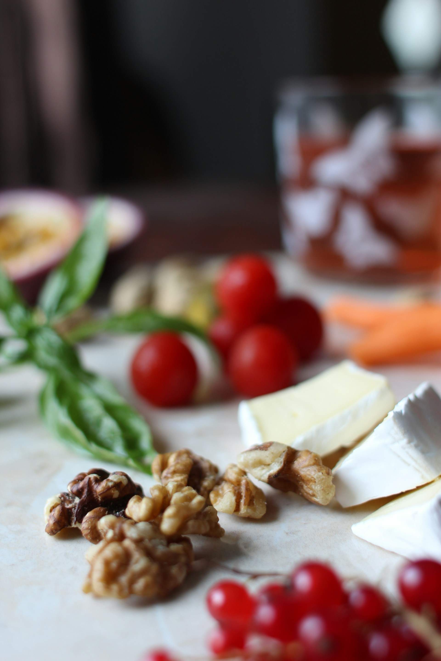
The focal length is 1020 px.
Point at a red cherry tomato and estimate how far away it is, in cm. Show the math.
Pixel: (164, 370)
Endpoints: (155, 333), (173, 406)
Apparent size = √((173 − 155)² + (406 − 333)²) = 75 px
Physical size ≈ 2.6 cm
Depth = focal length × physical size ÷ apparent size = 1020 × 2.6 ÷ 75 = 35.4 cm
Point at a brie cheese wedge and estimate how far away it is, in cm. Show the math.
Pixel: (319, 410)
Endpoints: (241, 429), (392, 393)
Apparent size = √((392 − 241)² + (429 − 393)²) = 155 px
Physical size ≈ 4.6 cm
Depth = focal length × physical size ÷ apparent size = 1020 × 4.6 ÷ 155 = 30.3 cm
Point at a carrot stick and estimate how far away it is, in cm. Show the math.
Pixel: (369, 312)
Endpoints: (324, 312), (440, 308)
Apparent size = √((440 − 324)² + (312 − 308)²) = 116 px
Physical size ≈ 4.7 cm
Depth = focal length × physical size ÷ apparent size = 1020 × 4.7 ÷ 116 = 41.3 cm
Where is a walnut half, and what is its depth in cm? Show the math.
Pixel: (135, 560)
Endpoints: (89, 561), (192, 558)
Apparent size = √((192 − 89)² + (561 − 558)²) = 103 px
Physical size ≈ 2.6 cm
Depth = focal length × physical size ÷ apparent size = 1020 × 2.6 ÷ 103 = 25.7 cm
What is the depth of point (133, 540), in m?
0.262
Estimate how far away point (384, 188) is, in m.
0.430
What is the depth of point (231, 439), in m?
0.329
